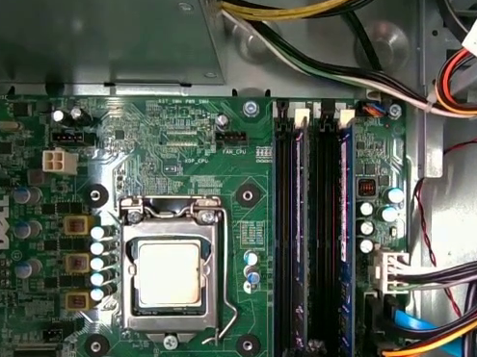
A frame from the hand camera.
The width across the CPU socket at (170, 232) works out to 5 cm.
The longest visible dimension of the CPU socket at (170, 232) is 7 cm.
